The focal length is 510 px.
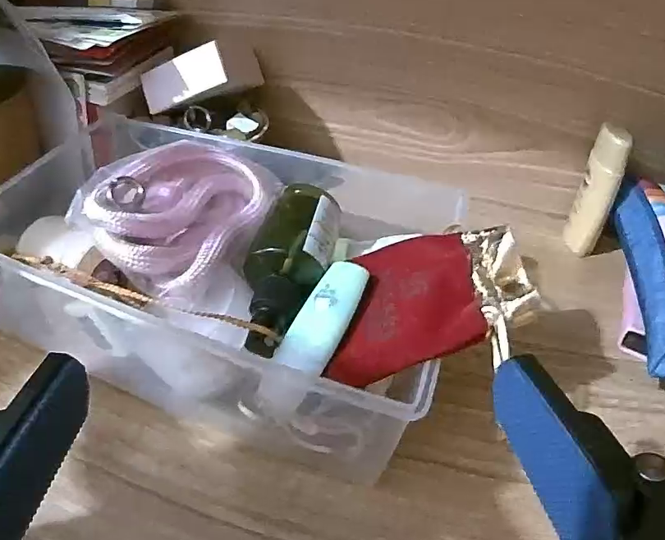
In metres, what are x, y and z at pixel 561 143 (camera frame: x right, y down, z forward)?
(0.188, -0.098, 0.372)

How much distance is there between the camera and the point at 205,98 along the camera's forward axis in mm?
366

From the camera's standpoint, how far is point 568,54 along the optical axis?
0.327 meters

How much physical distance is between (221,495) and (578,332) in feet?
0.789

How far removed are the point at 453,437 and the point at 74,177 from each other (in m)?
0.285

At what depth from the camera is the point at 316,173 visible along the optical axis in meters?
0.308

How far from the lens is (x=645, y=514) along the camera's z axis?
0.062 m

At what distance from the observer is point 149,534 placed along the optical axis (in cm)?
19.3

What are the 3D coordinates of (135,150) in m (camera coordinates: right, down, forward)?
(-0.145, -0.087, 0.345)

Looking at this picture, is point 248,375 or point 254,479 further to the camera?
point 254,479

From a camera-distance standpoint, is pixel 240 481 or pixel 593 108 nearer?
pixel 240 481

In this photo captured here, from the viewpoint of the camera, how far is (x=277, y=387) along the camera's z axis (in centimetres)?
19.0

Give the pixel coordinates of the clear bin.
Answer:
[403,399]

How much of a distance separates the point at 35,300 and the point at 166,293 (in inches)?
2.84

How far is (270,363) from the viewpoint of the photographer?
0.185 metres

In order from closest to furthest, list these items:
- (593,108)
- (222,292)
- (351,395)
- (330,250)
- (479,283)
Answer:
(351,395)
(479,283)
(222,292)
(330,250)
(593,108)

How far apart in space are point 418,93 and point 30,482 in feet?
1.230

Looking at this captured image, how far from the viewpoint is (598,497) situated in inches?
2.72
